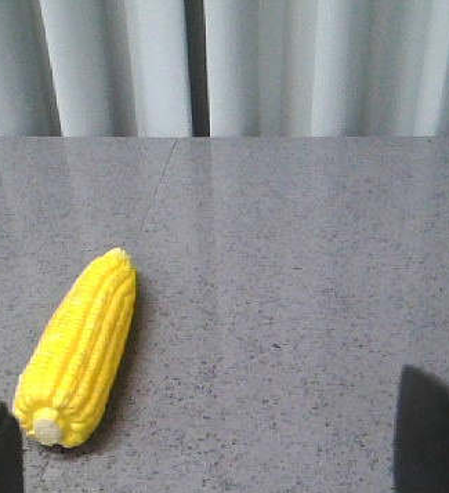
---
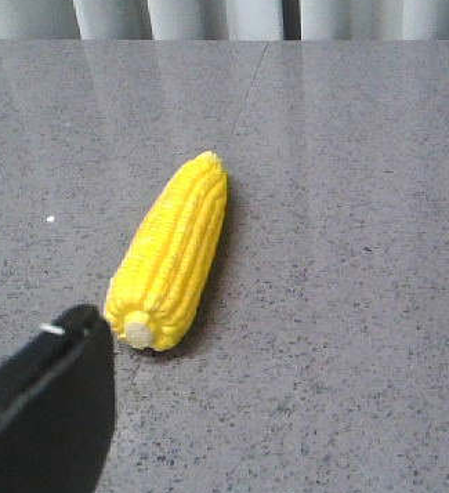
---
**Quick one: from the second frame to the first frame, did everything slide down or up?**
Down.

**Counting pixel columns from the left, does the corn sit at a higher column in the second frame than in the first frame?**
Yes.

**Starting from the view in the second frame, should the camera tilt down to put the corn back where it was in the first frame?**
No.

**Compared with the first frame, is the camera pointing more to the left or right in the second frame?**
Left.

